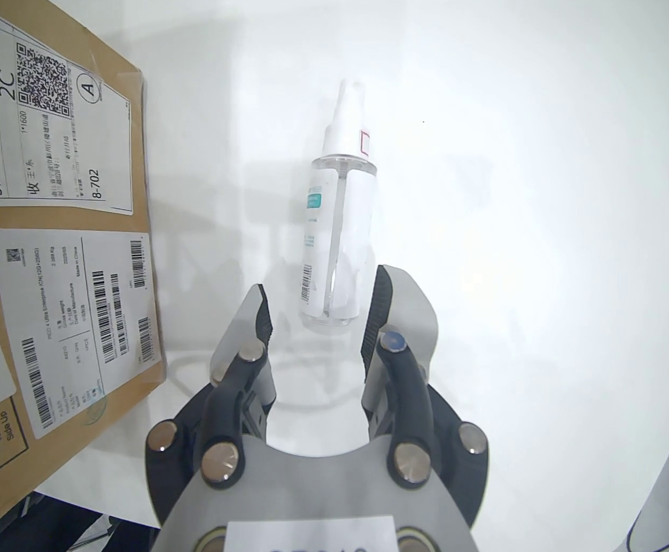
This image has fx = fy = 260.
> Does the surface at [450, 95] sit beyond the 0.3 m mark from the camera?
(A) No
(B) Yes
A
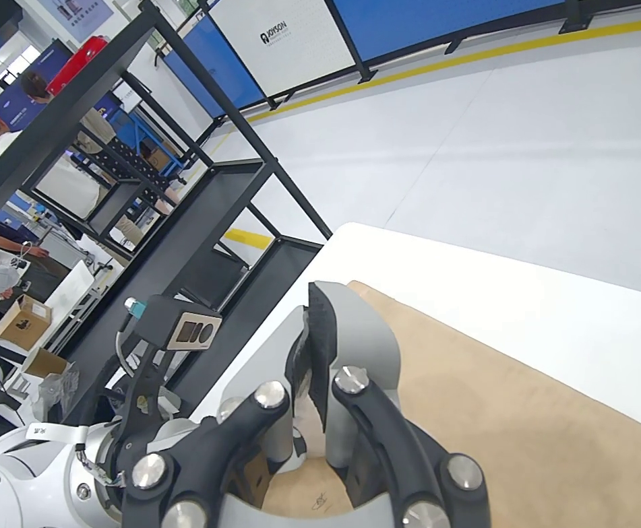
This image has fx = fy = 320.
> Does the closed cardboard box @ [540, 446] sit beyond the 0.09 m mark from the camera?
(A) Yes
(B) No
A
